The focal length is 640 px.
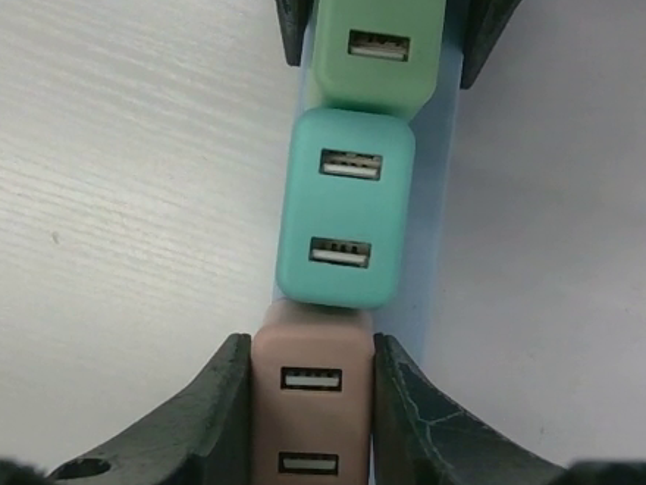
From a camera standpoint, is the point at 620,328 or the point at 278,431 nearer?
the point at 278,431

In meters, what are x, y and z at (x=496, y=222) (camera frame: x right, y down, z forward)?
(0.059, -0.007, 0.217)

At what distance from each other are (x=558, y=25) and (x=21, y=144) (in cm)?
18.3

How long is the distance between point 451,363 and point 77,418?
0.136 metres

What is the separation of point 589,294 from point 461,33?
0.345 feet

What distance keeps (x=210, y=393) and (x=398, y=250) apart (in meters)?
0.049

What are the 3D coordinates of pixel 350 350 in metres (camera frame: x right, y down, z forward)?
(0.005, 0.021, 0.125)

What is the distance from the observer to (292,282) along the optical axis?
0.427 feet

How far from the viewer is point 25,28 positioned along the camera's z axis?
211 mm

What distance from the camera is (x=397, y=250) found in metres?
0.130

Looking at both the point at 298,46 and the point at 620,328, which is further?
the point at 620,328

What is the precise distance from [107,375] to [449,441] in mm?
170

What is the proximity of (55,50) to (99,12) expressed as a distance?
0.019 meters

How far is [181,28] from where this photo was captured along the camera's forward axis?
211mm

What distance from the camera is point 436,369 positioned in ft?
0.729

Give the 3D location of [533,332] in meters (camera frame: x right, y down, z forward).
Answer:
(0.074, 0.032, 0.221)

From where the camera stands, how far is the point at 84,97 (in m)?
0.213

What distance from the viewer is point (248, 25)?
211 millimetres

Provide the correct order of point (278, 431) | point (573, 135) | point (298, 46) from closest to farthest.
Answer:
point (278, 431), point (298, 46), point (573, 135)

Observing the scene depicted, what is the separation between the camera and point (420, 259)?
0.528ft

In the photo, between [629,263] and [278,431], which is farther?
[629,263]

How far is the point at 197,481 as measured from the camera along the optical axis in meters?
0.068

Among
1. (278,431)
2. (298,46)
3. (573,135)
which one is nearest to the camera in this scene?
(278,431)
